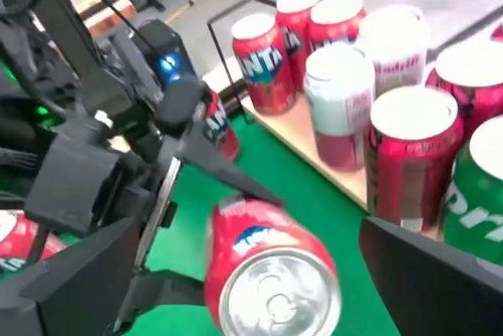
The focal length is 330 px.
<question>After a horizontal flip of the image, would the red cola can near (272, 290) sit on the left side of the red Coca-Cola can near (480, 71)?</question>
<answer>No.</answer>
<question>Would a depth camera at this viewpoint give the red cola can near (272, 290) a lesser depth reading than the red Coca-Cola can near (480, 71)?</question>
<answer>Yes.</answer>
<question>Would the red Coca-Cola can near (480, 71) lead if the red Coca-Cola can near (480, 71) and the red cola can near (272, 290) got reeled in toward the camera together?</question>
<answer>No.</answer>
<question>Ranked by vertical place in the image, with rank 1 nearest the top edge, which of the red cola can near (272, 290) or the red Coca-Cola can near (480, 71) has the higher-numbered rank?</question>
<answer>The red cola can.</answer>
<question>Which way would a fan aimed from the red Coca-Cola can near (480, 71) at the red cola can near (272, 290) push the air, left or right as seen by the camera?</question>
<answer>Left.</answer>
